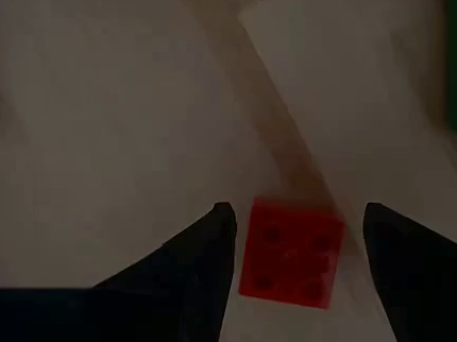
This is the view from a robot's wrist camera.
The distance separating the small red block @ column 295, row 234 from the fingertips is 0.008 metres.
